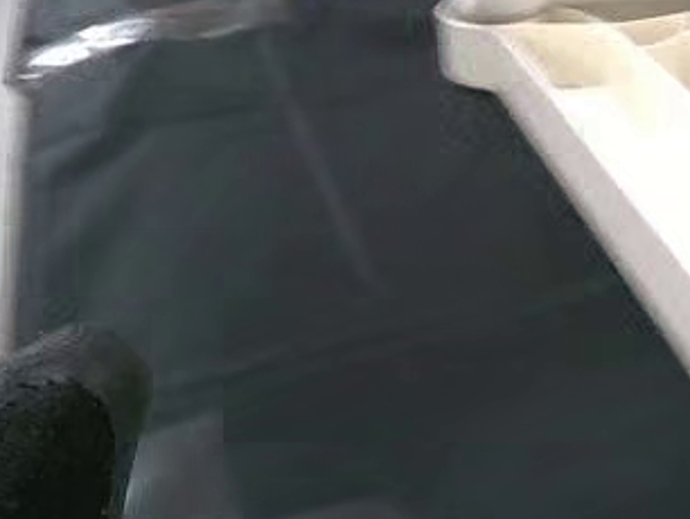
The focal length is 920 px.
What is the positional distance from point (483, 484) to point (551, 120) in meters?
0.175

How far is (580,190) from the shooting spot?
0.366 meters

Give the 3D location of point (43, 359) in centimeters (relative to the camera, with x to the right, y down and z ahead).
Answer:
(-2.7, 0.9, 8.4)

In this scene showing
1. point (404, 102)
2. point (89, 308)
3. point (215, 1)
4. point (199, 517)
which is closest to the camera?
point (199, 517)

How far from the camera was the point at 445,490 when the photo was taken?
273mm

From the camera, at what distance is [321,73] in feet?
1.653

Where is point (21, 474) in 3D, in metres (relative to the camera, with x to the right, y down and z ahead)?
(-0.025, 0.017, 0.072)

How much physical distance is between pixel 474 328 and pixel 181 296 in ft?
0.377

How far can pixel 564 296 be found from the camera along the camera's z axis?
0.332 m

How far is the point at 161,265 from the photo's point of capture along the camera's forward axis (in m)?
0.377

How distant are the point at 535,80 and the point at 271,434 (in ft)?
0.659

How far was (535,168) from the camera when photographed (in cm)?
40.3

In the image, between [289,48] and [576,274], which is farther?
[289,48]

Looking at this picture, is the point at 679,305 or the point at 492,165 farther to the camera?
the point at 492,165

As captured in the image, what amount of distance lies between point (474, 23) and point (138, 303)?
218 mm

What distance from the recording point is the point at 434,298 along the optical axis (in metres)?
0.339

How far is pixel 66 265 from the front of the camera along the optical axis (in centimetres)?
38.3

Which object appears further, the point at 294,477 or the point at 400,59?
the point at 400,59

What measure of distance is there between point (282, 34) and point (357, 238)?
0.219 meters

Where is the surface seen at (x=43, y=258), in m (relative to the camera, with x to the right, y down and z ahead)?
(-0.126, 0.000, 0.390)

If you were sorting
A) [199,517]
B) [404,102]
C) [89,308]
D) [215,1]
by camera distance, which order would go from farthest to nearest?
[215,1] > [404,102] > [89,308] > [199,517]

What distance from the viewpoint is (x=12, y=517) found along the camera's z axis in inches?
2.74

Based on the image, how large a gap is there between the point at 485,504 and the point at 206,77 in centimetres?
32.3
